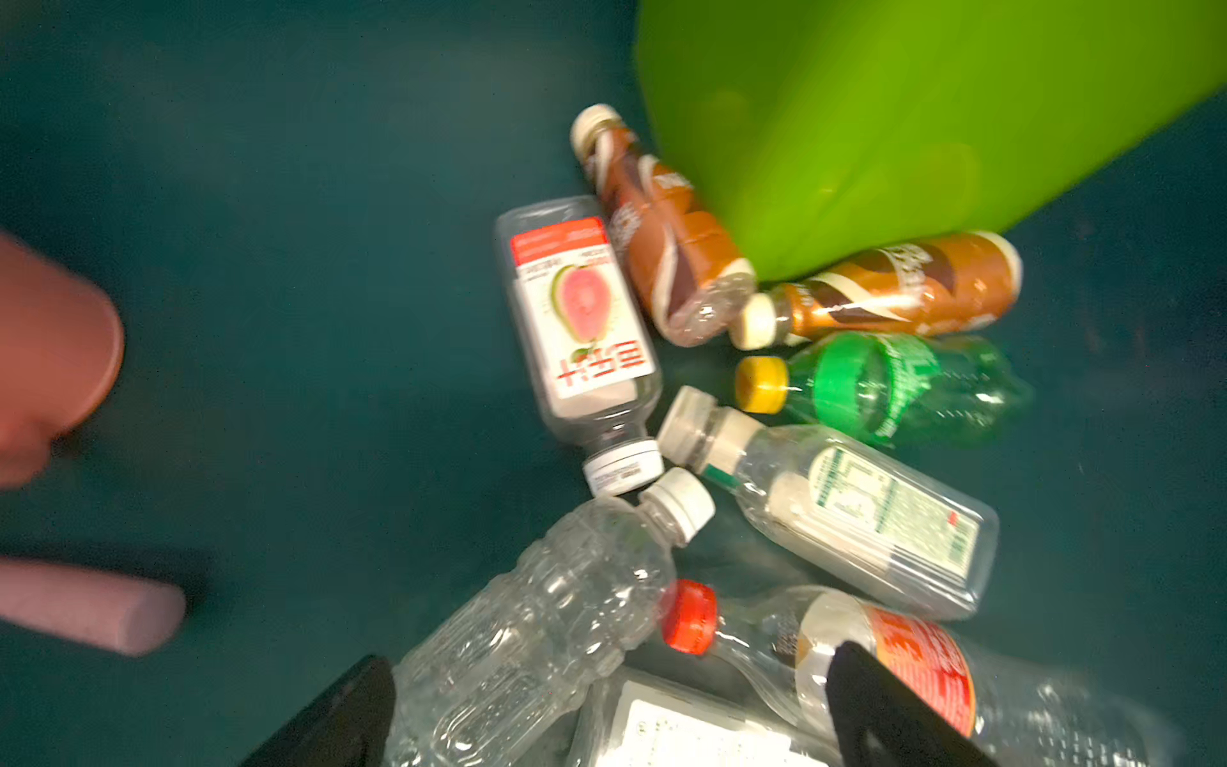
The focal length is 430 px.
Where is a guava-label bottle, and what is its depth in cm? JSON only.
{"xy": [580, 318], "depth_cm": 21.9}
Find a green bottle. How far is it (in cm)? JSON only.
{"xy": [882, 388], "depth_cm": 22.0}
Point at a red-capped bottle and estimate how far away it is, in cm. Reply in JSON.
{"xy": [691, 617], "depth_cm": 19.2}
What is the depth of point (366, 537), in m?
0.220
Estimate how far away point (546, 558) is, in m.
0.189
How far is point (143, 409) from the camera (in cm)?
21.9
